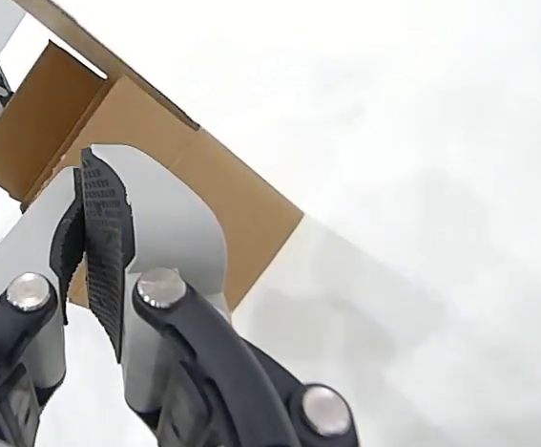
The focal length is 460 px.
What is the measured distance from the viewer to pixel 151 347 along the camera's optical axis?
0.252 ft

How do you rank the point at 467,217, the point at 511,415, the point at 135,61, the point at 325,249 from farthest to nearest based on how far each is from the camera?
the point at 135,61, the point at 325,249, the point at 467,217, the point at 511,415

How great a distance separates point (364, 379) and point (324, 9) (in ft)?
0.613

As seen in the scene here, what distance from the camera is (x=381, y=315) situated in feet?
0.615

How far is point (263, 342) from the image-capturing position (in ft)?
0.677

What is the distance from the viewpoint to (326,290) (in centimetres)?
20.1

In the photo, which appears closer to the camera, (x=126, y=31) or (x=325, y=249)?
(x=325, y=249)

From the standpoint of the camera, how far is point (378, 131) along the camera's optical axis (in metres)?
0.216

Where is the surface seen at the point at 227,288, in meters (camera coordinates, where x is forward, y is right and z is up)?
(0.213, -0.021, -0.031)

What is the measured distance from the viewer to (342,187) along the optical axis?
0.706ft

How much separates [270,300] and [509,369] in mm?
87

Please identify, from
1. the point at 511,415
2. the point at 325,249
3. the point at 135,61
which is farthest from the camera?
the point at 135,61

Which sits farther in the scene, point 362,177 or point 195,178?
point 362,177

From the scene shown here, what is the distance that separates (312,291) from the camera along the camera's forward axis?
0.671ft

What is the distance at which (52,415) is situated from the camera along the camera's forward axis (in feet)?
0.830

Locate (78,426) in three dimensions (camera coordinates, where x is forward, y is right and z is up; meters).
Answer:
(0.240, -0.104, -0.114)

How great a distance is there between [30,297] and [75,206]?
0.097 ft

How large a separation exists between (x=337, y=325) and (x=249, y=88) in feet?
0.467

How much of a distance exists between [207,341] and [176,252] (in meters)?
0.018

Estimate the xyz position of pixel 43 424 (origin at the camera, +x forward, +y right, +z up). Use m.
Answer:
(0.254, -0.133, -0.123)

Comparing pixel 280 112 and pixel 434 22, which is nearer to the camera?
pixel 434 22

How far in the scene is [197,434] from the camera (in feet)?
0.243

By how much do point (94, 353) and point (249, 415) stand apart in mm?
218
